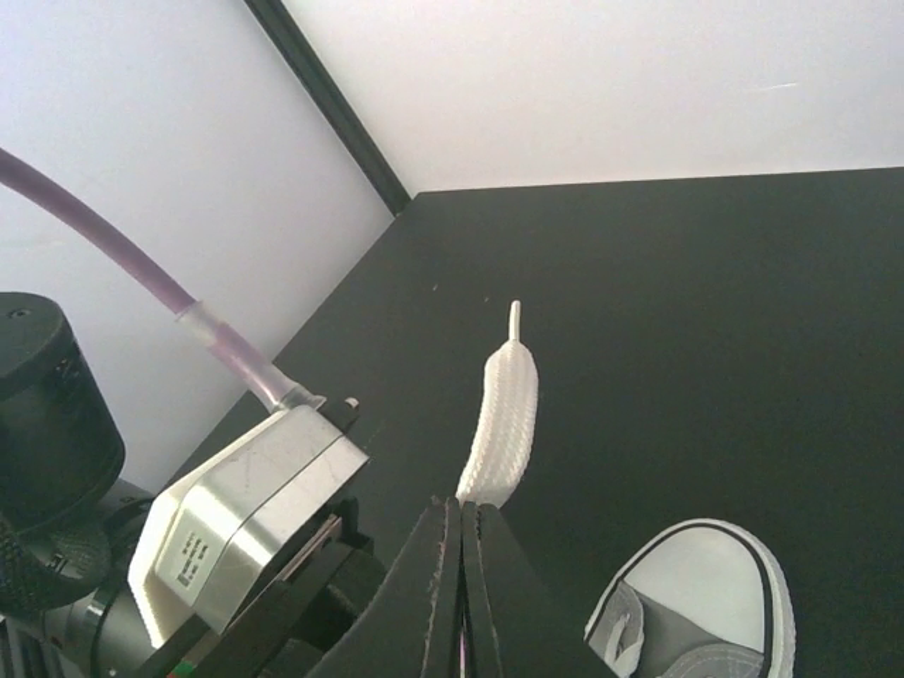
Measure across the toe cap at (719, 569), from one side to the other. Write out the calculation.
Actual span: about 4.8 cm
Opposite edges: (690, 620), (739, 536)
Span in the image = sqrt((739 - 690)^2 + (620 - 536)^2) = 97 px
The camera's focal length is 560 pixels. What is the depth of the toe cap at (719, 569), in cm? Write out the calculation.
Distance = focal length * actual span / span in the image = 560 * 4.8 / 97 = 27.7 cm
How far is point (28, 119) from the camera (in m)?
0.578
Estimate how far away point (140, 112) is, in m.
0.643
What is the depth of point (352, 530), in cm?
20.6
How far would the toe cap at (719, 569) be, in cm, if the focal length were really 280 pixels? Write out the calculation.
Distance = focal length * actual span / span in the image = 280 * 4.8 / 97 = 13.9 cm
